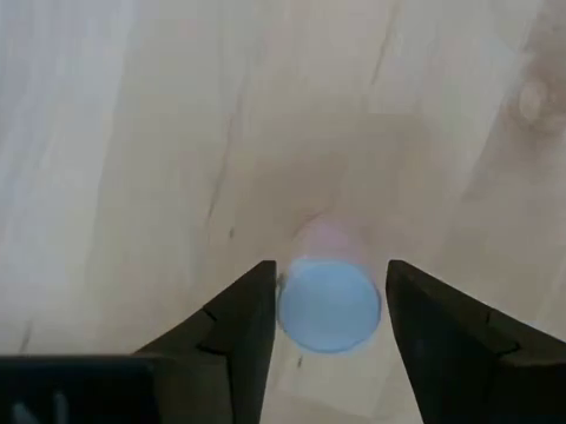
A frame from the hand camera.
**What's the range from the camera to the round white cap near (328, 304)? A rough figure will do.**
9 centimeters

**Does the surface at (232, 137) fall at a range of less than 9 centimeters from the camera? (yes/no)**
no

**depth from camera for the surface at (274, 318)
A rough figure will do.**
10 centimeters

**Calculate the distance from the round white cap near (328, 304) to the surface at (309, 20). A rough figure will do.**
10 centimeters

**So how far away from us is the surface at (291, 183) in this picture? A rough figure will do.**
14 centimeters

